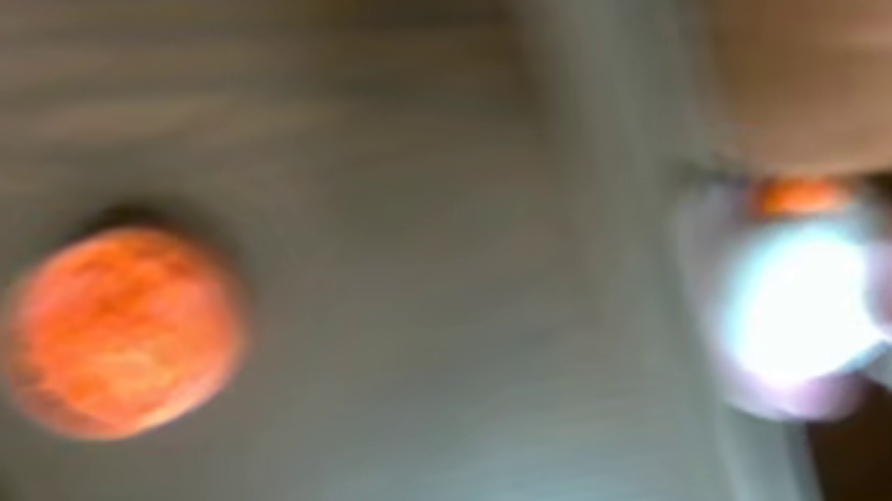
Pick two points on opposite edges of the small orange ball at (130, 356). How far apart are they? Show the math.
Physical span ≈ 5.0 cm
Edges: (76, 247), (164, 422)
Apparent span = √((164 − 76)² + (422 − 247)²) = 196 px
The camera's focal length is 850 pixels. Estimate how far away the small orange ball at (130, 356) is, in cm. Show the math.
Distance from the camera = focal length × physical span ÷ apparent span = 850 × 5.0 ÷ 196 = 21.7 cm
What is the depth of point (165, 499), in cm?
24.8
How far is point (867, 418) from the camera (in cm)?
25.2
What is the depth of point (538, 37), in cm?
24.3
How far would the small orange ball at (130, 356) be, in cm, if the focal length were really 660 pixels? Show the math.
Distance from the camera = focal length × physical span ÷ apparent span = 660 × 5.0 ÷ 196 = 16.8 cm
